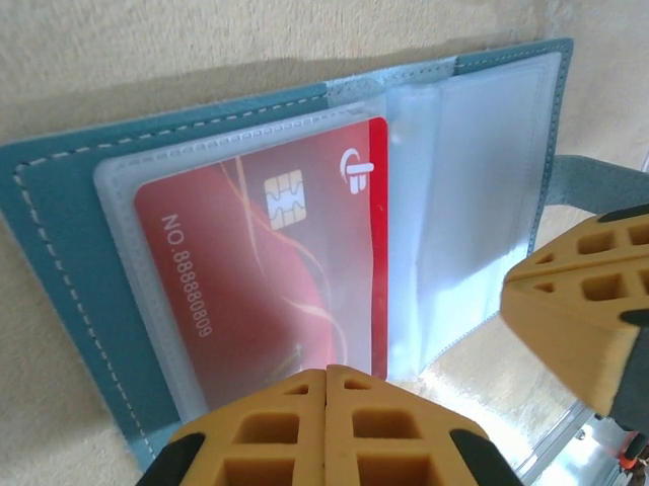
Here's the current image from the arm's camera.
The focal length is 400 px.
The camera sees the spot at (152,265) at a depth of 0.07 m.
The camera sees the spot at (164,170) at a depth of 0.07 m.
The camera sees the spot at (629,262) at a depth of 0.11 m.
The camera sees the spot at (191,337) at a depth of 0.08 m.
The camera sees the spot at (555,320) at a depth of 0.11 m.
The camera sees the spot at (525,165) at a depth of 0.14 m.
